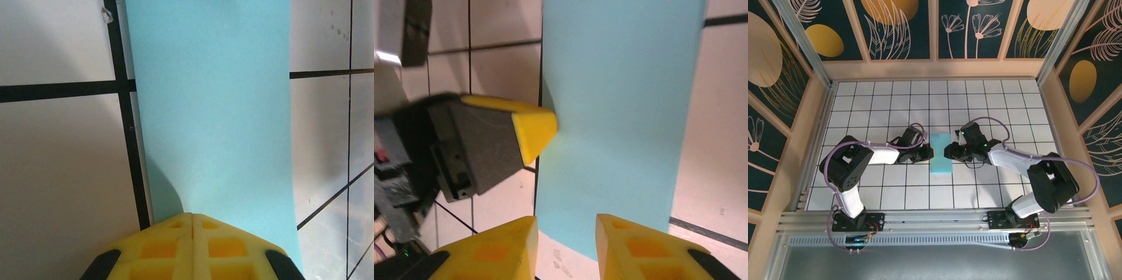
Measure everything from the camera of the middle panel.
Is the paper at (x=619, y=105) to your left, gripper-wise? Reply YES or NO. NO
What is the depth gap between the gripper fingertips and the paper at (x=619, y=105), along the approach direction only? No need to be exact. The fingertips would draw even with the paper at (x=619, y=105) after a forward move of 6 cm.
